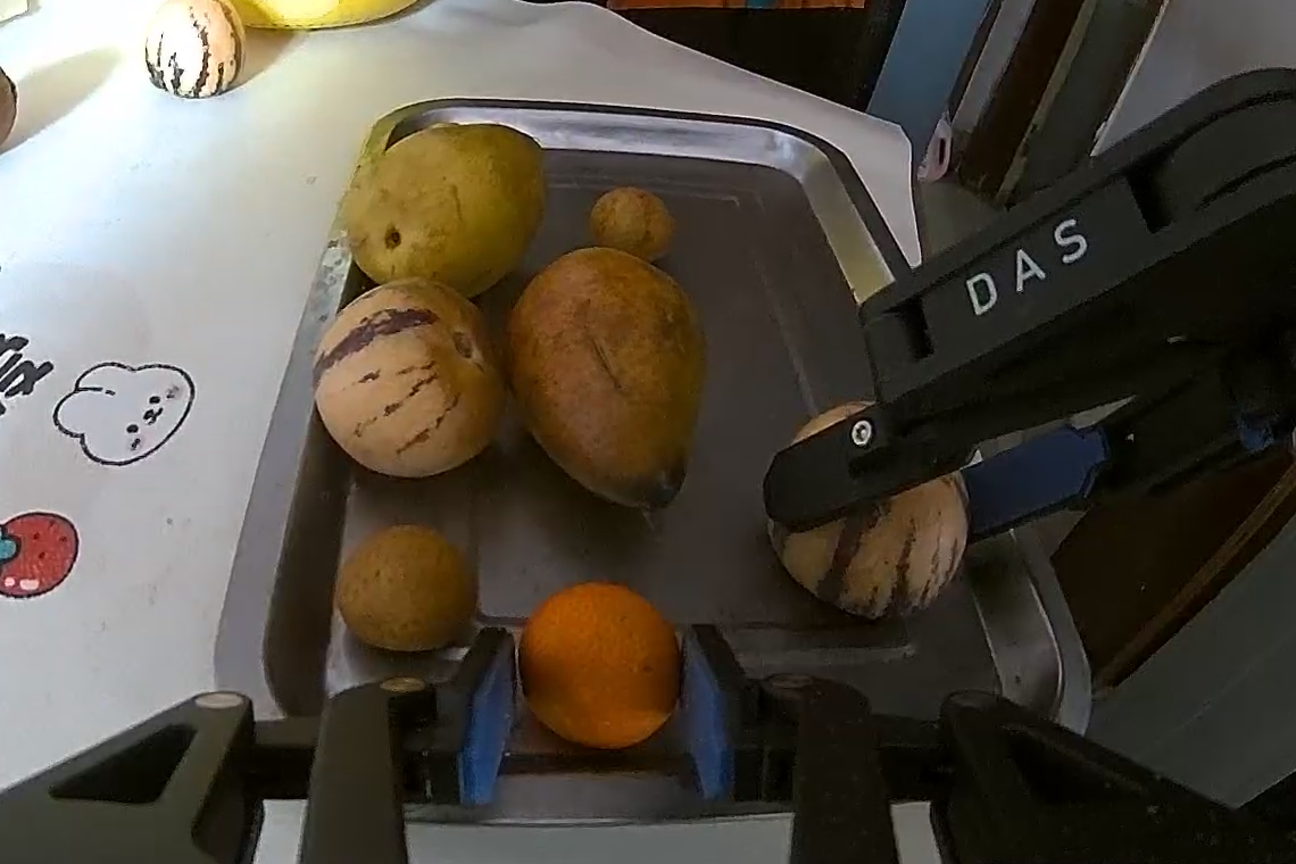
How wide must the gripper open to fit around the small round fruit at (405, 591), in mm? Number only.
30
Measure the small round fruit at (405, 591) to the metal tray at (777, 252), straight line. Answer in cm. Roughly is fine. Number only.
21
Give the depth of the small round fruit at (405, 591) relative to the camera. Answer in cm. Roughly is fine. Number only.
17
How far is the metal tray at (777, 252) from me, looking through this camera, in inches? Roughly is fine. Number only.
12
